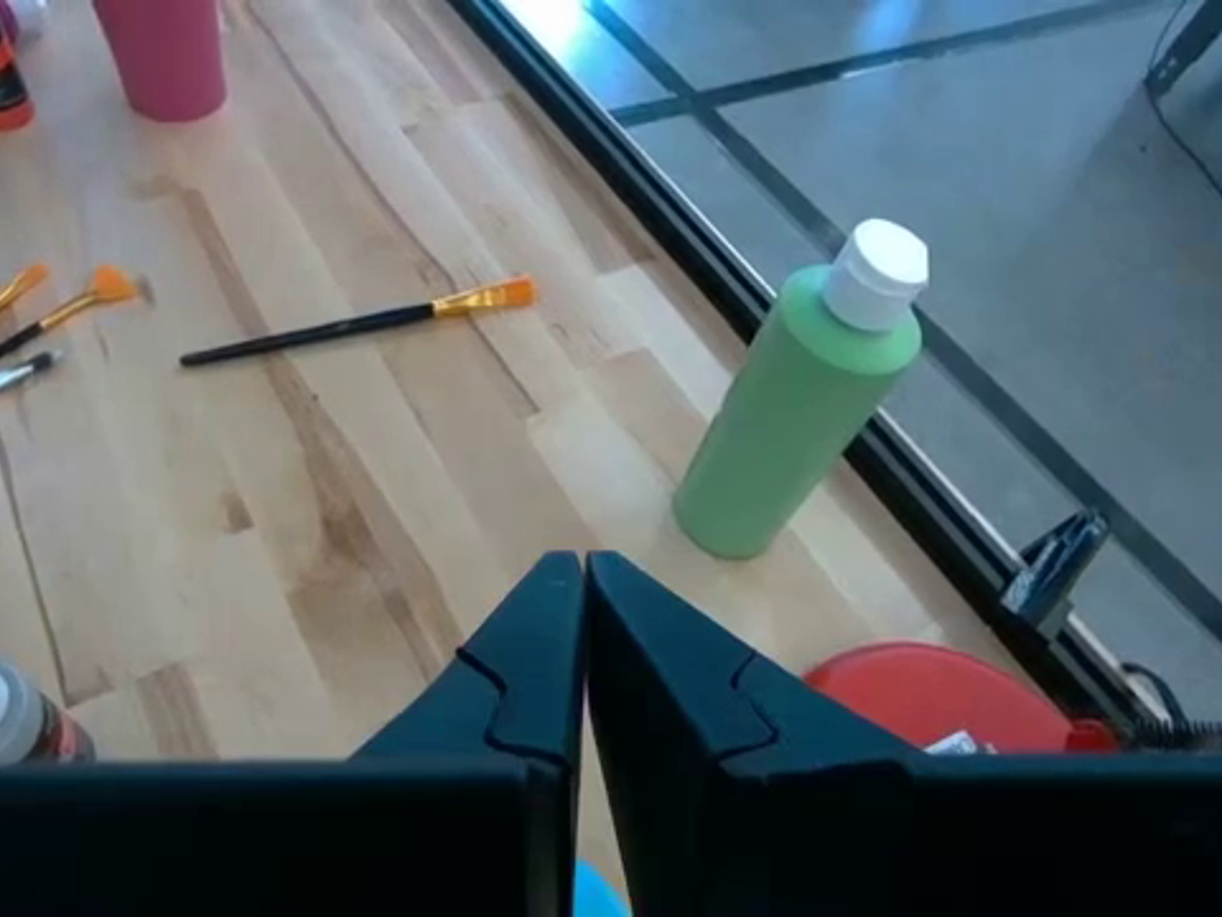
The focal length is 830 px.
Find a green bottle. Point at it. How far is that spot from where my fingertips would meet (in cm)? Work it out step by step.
Where the fingertips would meet: at (600, 594), depth ≈ 10.9 cm
Green bottle: at (838, 340), depth ≈ 26.8 cm
Ahead = object depth − fingertip depth = 26.8 − 10.9 = 15.9 cm
Right of the fingertips ≈ 9.3 cm
Down from the fingertips ≈ -5.5 cm
Distance = √(ahead² + right² + down²) = √(15.9² + 9.3² + (-5.5)²) = 19.2 cm
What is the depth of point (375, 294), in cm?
44.1
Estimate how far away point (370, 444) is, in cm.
38.7
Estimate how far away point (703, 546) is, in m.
0.375
